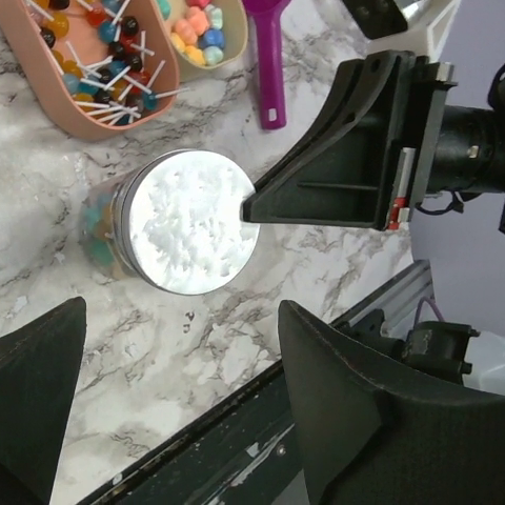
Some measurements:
Operator: The purple plastic scoop located at (x=273, y=120) is how far from the camera in cm? A rough figure will do. Digits only.
Robot: 44
Operator: Please estimate how far the metal lid located at (x=190, y=241) lies ahead of the gripper tips along its pointing axis. Give it in cm. A rough figure will do. Digits only.
Robot: 7
Operator: Identify whether the purple plastic scoop located at (x=273, y=120) is left or right of the gripper in the image.
Robot: right
